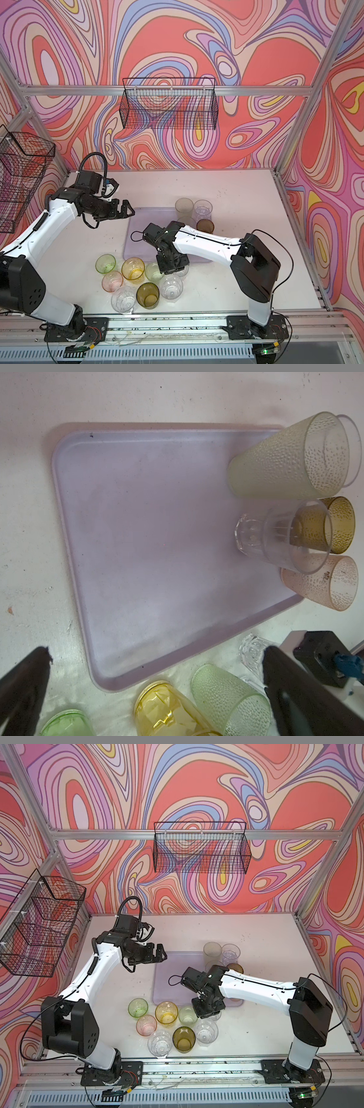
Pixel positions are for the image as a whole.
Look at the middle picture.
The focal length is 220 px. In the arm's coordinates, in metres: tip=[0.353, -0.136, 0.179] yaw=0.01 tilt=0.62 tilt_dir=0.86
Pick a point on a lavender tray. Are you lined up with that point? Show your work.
Lavender tray: at (145, 547)
Where the gripper would land if lowered vertically: (91, 583)
Error right in the picture ≈ 0.062 m
Error up in the picture ≈ 0.035 m
Picture right, in the arm's axes = (cos(yaw), sin(yaw)) = (cos(0.01), sin(0.01)) = (1.000, 0.010)
Picture up, in the arm's axes = (-sin(yaw), cos(yaw)) = (-0.010, 1.000)
Move = error right * picture right + error up * picture up = 0.062 * (1.000, 0.010) + 0.035 * (-0.010, 1.000) = (0.062, 0.036) m
Goal = tip + move = (0.353, -0.136) + (0.062, 0.036) = (0.415, -0.100) m
Length of the move = sqrt(0.062^2 + 0.036^2) = 0.072 m
Lined up (within 0.02 m)? 0.072 >= 0.02, so no
